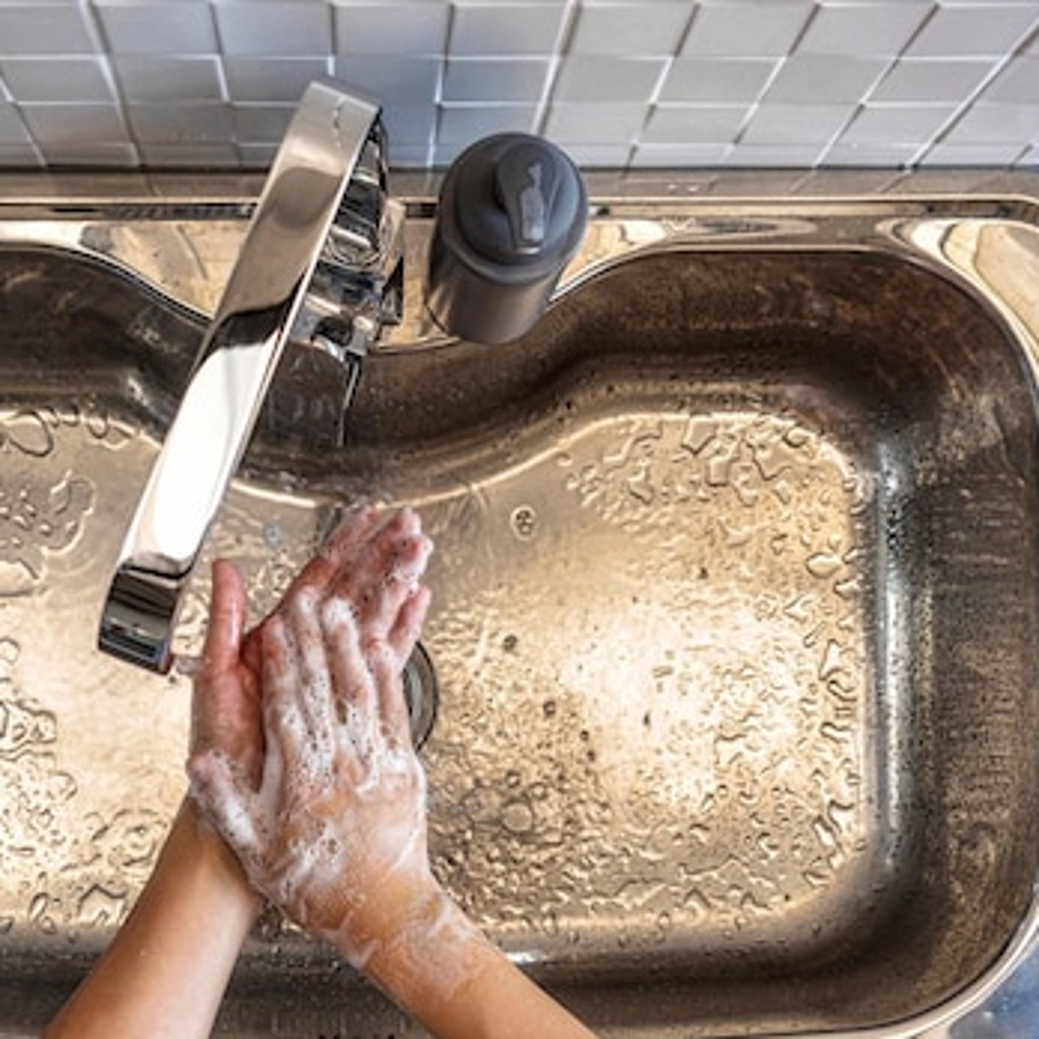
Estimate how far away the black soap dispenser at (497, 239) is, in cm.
63.6
